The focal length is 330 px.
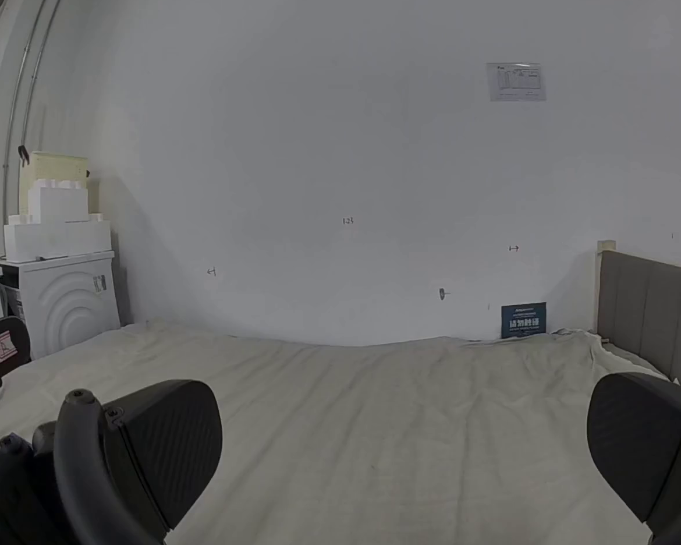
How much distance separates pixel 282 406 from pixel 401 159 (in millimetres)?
905

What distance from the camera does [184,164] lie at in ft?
4.632

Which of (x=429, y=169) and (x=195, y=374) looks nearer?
(x=195, y=374)

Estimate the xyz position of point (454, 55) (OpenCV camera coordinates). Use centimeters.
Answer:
(40.7, -82.0, 101.4)

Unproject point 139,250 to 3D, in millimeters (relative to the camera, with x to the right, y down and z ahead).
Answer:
(-1069, -71, 1575)

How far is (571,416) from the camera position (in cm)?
56.4

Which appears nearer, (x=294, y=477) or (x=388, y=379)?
(x=294, y=477)

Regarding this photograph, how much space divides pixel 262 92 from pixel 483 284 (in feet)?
3.903

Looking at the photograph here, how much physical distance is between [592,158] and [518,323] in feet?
2.311

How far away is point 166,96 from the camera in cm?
139.8

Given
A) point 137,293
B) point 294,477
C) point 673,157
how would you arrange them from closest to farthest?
1. point 294,477
2. point 673,157
3. point 137,293

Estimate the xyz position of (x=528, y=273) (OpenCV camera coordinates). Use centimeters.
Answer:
(68.4, 2.2, 108.5)

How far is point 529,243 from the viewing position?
3.498 ft

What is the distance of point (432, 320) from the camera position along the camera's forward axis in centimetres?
121.1

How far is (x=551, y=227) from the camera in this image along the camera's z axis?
1.032 meters

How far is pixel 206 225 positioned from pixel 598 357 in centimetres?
155.6

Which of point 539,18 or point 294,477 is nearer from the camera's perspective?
point 294,477

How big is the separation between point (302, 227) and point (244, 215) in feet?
0.893

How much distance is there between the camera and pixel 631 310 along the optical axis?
27.43 inches

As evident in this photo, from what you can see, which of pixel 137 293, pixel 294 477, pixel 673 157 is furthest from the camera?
pixel 137 293

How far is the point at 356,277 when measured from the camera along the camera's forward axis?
1262mm

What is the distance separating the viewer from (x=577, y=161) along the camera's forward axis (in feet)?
3.137

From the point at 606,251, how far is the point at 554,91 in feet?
2.117
